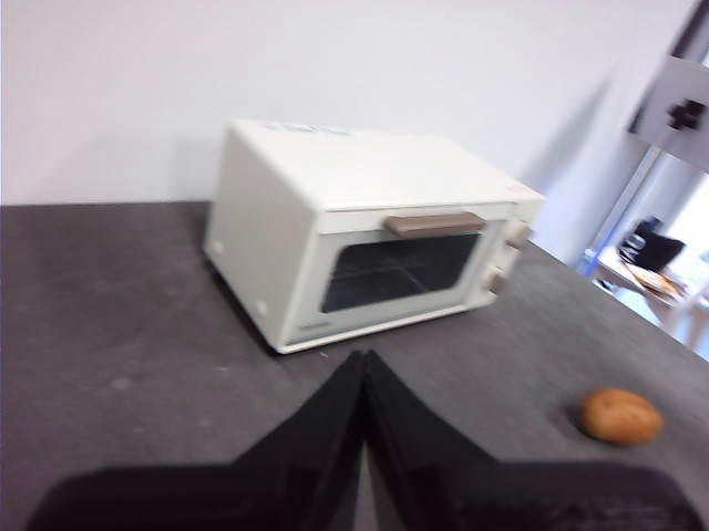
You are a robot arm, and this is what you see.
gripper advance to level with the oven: 374 mm
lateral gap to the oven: right by 14 mm
